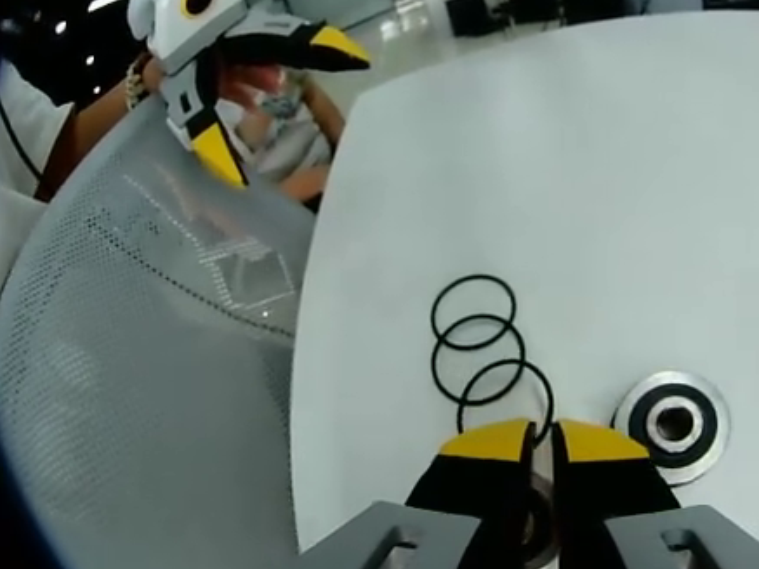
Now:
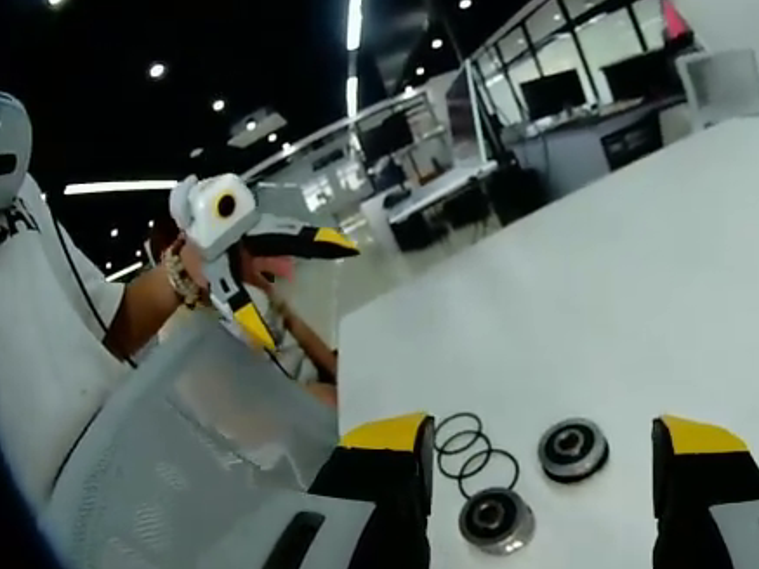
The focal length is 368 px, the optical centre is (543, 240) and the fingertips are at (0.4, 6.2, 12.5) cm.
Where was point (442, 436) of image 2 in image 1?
[446, 312]
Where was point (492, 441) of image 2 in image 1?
[523, 342]
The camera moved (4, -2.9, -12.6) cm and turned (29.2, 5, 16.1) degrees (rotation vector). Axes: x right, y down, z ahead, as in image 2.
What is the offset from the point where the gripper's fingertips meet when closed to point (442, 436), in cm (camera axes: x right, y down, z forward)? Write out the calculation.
Match in image 1: (446, 312)
Lens distortion: too large to triangulate
Estimated depth ≈ 25.7 cm
Right of the camera ≈ -8.1 cm
Down from the camera ≈ 15.7 cm
Offset = (right, down, depth) − fingertips = (-8.1, 15.7, 25.7) − (0.4, 6.2, 12.5) = (-8.5, 9.5, 13.2) cm
Between the fingers? no
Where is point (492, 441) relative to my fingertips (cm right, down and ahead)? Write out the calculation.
Match in image 1: (523, 342)
Lens distortion: too large to triangulate
Estimated depth ≈ 23.9 cm
Right of the camera ≈ -3.7 cm
Down from the camera ≈ 14.7 cm
Offset = (right, down, depth) − fingertips = (-3.7, 14.7, 23.9) − (0.4, 6.2, 12.5) = (-4.1, 8.5, 11.4) cm
Between the fingers? no
